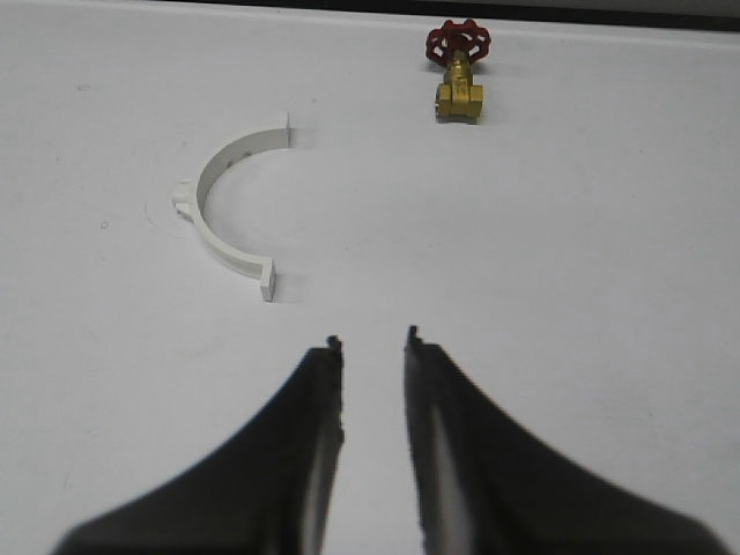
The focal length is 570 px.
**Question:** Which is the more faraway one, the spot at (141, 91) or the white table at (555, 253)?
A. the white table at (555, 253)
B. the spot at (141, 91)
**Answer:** B.

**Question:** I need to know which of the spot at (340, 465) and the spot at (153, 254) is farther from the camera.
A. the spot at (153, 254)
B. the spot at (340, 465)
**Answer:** A.

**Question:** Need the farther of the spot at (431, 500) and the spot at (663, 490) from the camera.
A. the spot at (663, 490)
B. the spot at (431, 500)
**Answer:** A.

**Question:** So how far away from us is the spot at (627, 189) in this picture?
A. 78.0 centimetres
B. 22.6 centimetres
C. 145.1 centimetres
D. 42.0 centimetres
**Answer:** D.

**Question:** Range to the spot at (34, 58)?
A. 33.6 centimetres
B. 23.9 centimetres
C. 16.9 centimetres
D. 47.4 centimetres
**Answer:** D.

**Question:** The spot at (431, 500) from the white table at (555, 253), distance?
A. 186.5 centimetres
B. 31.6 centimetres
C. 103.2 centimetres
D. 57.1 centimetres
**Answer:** B.

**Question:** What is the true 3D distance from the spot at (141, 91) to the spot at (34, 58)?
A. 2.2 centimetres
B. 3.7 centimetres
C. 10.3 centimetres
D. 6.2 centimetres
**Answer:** C.

